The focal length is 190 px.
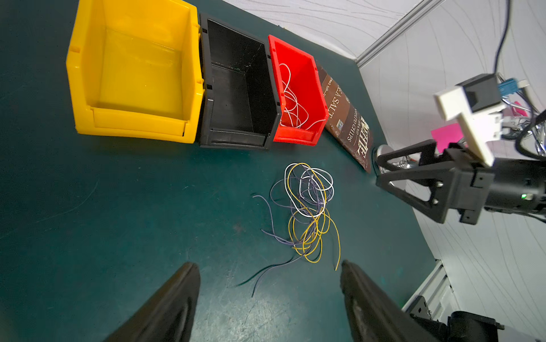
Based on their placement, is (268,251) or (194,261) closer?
(194,261)

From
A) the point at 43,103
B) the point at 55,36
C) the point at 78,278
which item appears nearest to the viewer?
the point at 78,278

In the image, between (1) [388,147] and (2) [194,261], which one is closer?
(2) [194,261]

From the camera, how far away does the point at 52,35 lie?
237 millimetres

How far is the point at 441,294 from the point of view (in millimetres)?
555

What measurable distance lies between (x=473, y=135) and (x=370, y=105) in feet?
1.851

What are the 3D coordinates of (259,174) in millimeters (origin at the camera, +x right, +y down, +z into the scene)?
(-18, 15, 341)

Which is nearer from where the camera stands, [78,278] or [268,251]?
[78,278]

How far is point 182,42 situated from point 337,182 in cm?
40.2

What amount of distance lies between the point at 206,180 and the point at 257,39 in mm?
242

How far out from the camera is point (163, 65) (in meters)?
0.302

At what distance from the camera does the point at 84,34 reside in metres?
0.186

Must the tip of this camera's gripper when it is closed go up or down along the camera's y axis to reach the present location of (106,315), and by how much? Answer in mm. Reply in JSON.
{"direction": "down", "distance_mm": 89}

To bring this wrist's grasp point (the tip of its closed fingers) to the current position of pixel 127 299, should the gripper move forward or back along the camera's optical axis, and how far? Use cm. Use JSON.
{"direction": "forward", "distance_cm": 10.7}

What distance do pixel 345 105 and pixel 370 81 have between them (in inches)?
13.64

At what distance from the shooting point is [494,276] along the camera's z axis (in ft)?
1.737

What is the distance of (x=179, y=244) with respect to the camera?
0.243 metres

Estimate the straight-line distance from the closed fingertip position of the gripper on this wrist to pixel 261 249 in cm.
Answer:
21.7

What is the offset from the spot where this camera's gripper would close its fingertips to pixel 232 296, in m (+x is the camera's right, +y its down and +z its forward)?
(-0.050, 0.114, 0.162)

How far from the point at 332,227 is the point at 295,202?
0.102 metres

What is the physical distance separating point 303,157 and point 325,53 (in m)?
0.417

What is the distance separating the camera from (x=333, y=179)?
1.477 ft

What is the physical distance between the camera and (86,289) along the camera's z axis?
188 millimetres

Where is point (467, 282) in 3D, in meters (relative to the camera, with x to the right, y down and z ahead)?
(0.594, 0.331, 0.576)

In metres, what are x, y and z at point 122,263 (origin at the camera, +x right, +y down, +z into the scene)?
(-0.160, 0.100, 0.208)

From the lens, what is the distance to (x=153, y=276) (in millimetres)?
219

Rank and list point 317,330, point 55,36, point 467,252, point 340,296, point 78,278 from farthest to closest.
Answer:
point 467,252 > point 340,296 > point 317,330 > point 55,36 > point 78,278
